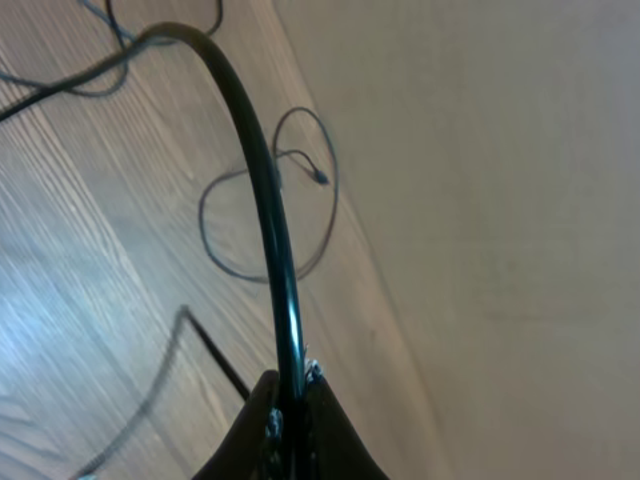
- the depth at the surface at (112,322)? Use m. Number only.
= 0.455
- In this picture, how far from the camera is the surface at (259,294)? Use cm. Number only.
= 60.2
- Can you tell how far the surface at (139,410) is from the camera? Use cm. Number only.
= 47.3
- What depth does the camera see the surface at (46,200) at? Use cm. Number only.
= 41.2
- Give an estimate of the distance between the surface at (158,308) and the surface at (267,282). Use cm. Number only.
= 16.6
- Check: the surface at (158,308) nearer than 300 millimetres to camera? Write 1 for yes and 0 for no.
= 0
